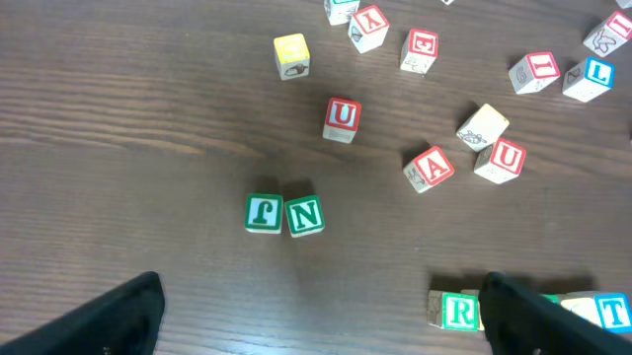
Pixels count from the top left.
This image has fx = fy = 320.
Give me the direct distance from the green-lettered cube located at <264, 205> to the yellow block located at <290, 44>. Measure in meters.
0.160 m.
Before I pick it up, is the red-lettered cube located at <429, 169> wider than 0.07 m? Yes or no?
No.
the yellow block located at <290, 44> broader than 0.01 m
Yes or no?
Yes.
